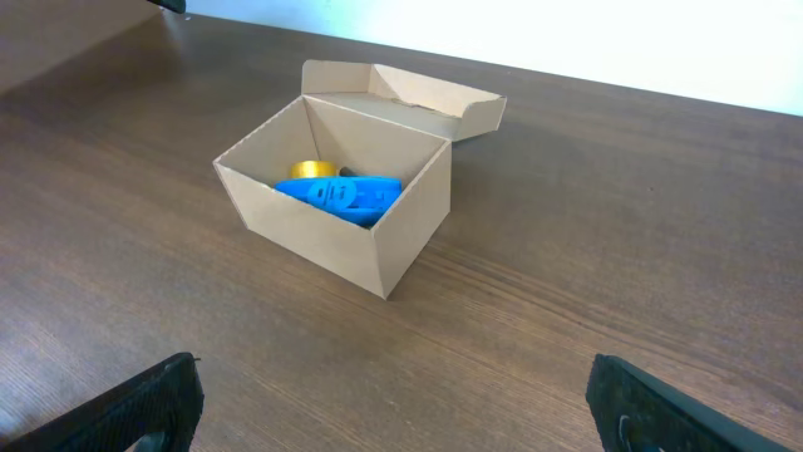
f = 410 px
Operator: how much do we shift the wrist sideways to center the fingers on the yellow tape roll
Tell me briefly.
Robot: I'd say 0.10m left.
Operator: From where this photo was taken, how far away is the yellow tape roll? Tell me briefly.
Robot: 0.47m, roughly.
